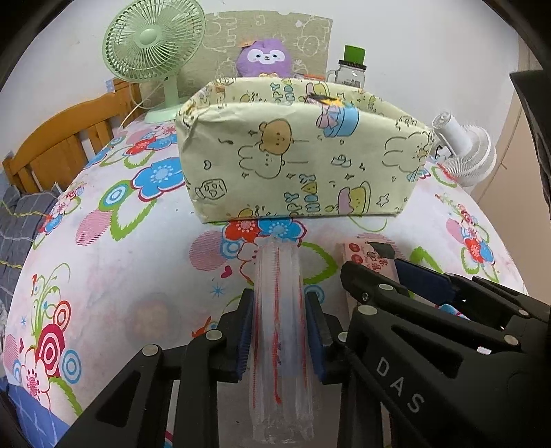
The surface at <271, 295> — depth? Answer in m. Leave out the unit.
0.097
The surface at <218, 237> — depth? Answer in m. Leave out the unit.
0.167
The surface at <308, 65> — depth? Answer in m. Leave out the unit.
0.452
The purple plush toy near <263, 59> — depth? Answer in m. Leave out the unit.
0.362
The surface at <222, 334> — depth? Answer in m. Leave out the unit.
0.073
The surface at <332, 382> — depth? Answer in m. Leave out the unit.
0.059
